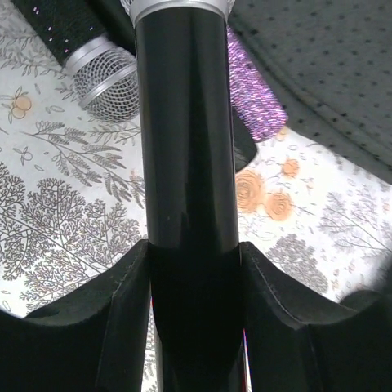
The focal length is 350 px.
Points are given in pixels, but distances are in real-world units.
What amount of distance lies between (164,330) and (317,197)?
272 mm

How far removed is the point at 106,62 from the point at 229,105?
4.83 inches

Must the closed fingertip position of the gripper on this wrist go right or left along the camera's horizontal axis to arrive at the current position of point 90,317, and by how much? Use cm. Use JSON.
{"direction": "left", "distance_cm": 2.1}

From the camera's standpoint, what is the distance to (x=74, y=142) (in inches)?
10.24

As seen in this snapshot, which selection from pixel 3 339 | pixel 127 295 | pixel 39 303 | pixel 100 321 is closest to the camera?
pixel 3 339

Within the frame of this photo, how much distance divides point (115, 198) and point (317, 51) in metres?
0.233

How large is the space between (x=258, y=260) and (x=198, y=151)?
42 mm

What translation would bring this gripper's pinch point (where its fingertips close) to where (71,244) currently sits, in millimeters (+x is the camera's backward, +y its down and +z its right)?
(-114, 16, -94)

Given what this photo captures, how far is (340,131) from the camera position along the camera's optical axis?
1.091ft

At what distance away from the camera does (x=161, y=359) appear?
0.127 metres

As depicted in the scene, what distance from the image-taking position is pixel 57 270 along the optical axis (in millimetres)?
260

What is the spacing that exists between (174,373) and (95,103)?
0.167 meters

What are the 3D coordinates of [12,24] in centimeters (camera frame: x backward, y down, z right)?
(-24.0, -11.7, -12.5)

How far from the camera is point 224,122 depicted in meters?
0.126

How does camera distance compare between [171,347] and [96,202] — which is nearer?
[171,347]

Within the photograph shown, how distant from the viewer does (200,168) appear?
0.394 ft

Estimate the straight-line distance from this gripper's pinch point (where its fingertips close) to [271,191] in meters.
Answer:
0.198

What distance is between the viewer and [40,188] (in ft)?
0.830

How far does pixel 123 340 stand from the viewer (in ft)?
0.262

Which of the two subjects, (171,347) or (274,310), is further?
(171,347)

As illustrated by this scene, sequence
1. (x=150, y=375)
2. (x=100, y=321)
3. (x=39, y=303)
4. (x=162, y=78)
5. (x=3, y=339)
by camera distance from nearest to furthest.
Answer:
1. (x=3, y=339)
2. (x=100, y=321)
3. (x=162, y=78)
4. (x=39, y=303)
5. (x=150, y=375)

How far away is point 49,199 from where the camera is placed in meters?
0.256

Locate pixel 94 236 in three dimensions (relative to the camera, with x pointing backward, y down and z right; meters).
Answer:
(-0.270, 0.031, -0.078)

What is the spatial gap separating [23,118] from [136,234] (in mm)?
117

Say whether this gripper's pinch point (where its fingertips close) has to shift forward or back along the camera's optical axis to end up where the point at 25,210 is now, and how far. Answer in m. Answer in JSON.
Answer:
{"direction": "forward", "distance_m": 0.101}

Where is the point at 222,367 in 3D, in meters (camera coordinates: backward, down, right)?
(-0.122, 0.061, 0.009)

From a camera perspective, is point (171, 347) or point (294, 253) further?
point (294, 253)
